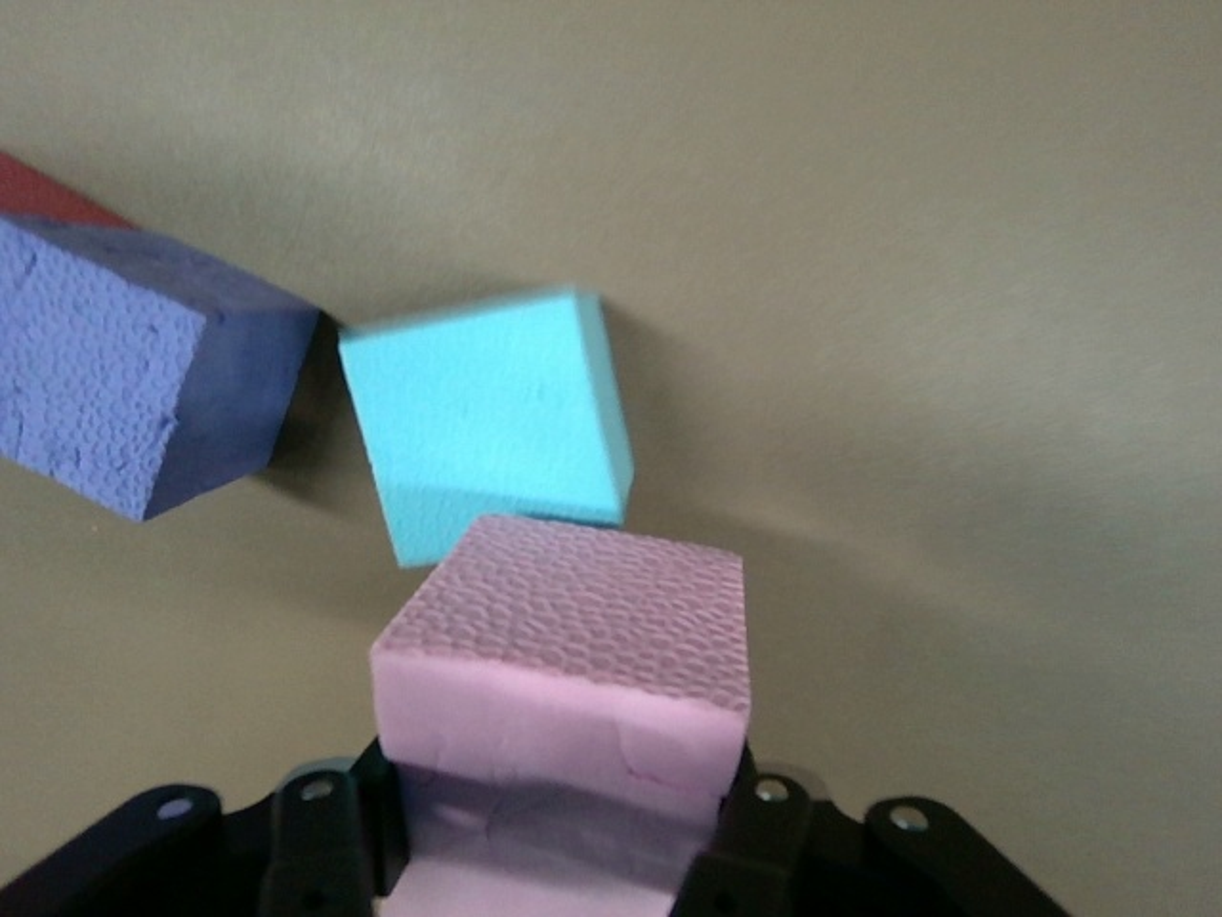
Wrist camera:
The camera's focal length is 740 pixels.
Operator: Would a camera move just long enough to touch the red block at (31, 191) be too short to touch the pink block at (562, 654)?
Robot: no
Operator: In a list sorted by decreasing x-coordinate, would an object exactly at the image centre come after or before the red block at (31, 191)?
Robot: before
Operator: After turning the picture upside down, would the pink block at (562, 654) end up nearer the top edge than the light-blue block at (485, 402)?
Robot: yes
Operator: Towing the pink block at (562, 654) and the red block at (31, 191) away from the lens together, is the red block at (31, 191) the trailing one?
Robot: no
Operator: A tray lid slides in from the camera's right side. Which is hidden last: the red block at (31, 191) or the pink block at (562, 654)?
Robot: the red block
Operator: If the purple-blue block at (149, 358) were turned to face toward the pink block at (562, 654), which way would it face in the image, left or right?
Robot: right
